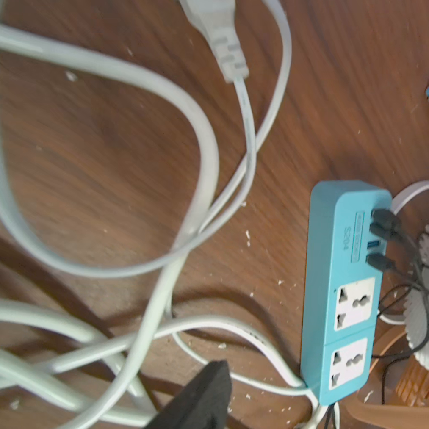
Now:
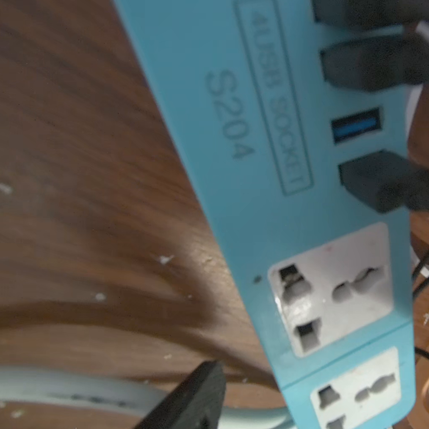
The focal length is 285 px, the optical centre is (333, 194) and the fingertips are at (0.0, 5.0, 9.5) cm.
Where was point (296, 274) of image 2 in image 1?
[343, 292]
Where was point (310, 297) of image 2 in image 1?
[345, 302]
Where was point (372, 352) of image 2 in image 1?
[358, 337]
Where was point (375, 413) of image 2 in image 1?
[351, 378]
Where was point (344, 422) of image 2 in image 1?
[338, 379]
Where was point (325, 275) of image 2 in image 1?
[352, 294]
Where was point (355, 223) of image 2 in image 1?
[366, 275]
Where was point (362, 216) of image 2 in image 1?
[369, 273]
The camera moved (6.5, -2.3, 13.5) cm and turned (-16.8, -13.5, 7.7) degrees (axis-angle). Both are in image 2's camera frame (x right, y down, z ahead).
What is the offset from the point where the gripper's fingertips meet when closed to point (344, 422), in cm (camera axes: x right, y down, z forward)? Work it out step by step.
In image 1: (338, 379)
Lens distortion: small
Corrected for the turn = (338, 379) rotated by (16.8, 13.5, -7.7) degrees = (419, 275)
Parallax in y = 275 - 422 = -147 px
Pixels from centre = 275 - 194 = 81 px
Depth = (focal length · move down - pixels from centre · move ahead) / parallax = (285 · (-2.3) - 81 · 13.5) / (-147) = (-655.5 - 1093.5) / (-147) = -1749 / (-147) = 11.9 cm
Right of the camera ≈ 0.5 cm
Down from the camera ≈ 8.9 cm
Offset = (right, down, depth) - fingertips = (0.5, 8.9, 11.9) - (0.0, 5.0, 9.5) = (0.5, 3.9, 2.4) cm
Would closing now pinch that exact spot? no
